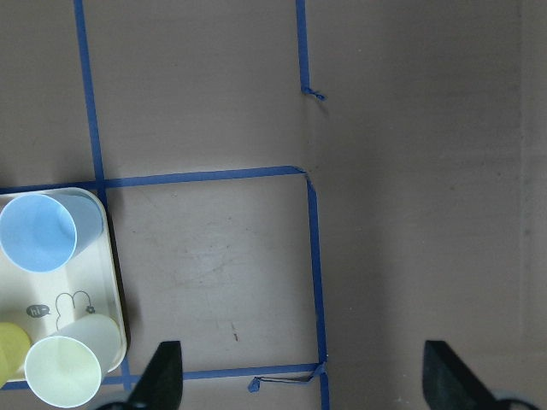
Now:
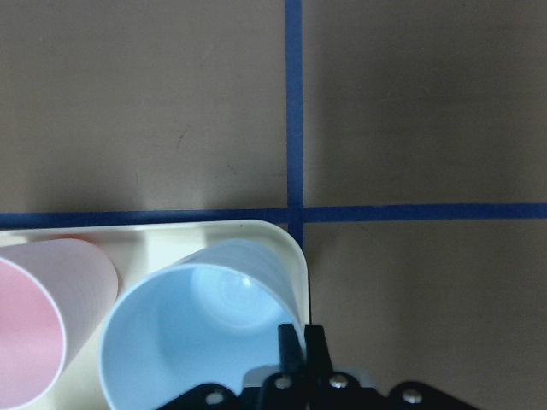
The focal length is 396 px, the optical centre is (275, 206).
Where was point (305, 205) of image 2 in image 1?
[105, 178]
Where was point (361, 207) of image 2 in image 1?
[135, 177]
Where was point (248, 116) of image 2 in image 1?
[68, 131]
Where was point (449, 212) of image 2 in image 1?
[184, 178]
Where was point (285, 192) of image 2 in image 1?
[93, 171]
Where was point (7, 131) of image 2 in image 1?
out of view
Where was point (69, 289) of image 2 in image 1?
out of view
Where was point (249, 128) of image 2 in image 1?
[69, 137]
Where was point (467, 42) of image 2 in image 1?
[180, 85]
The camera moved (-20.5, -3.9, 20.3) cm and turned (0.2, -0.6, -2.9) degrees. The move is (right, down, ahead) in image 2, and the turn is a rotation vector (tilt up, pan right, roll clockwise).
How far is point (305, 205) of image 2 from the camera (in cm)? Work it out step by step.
Same point in image 1: (105, 178)
Lens distortion: small
With the camera's turn undone = (105, 178) rotated by (-0.2, 0.6, 2.9) degrees = (112, 171)
Disparity in x = 112 - 305 = -193 px
Pixels from centre = 112 - 275 = -163 px
Depth = (focal length · move right - pixels from centre · move ahead) / disparity = (396 · (-20.5) - (-163) · 20.3) / (-193) = (-8118 - (-3308.9)) / (-193) = -4809.1 / (-193) = 24.9 cm
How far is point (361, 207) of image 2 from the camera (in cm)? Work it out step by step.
Same point in image 1: (135, 177)
Lens distortion: small
With the camera's turn undone = (135, 177) rotated by (-0.2, 0.6, 2.9) degrees = (141, 172)
Disparity in x = 141 - 361 = -220 px
Pixels from centre = 141 - 275 = -134 px
Depth = (focal length · move right - pixels from centre · move ahead) / disparity = (396 · (-20.5) - (-134) · 20.3) / (-220) = (-8118 - (-2720.2)) / (-220) = -5397.8 / (-220) = 24.5 cm
